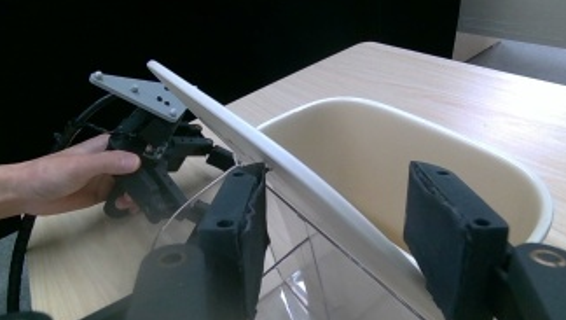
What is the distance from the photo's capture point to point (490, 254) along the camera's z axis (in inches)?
2.75

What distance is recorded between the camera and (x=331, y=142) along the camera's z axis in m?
0.260

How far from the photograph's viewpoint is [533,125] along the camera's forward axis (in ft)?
1.327

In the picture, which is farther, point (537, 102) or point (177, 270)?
point (537, 102)

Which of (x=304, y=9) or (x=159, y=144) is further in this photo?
(x=304, y=9)

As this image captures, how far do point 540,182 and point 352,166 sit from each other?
0.424ft

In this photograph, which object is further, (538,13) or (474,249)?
(538,13)

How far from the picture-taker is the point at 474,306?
74 millimetres

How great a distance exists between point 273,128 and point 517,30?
173.8 cm

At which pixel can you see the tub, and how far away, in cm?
(495,170), 17.1 cm

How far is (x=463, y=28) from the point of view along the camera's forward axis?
5.779ft

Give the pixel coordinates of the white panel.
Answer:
(224,121)

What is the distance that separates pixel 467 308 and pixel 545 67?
6.021ft

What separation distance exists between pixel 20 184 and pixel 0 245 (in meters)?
1.613

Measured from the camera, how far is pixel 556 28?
4.698 feet

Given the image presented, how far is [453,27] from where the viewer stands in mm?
1588

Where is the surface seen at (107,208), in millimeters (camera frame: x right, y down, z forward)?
(-185, 52, 410)

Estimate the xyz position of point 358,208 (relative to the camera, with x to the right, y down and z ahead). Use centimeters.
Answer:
(5.7, 3.7, 28.1)

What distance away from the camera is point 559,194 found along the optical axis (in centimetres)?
31.6

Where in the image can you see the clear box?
[320,310]
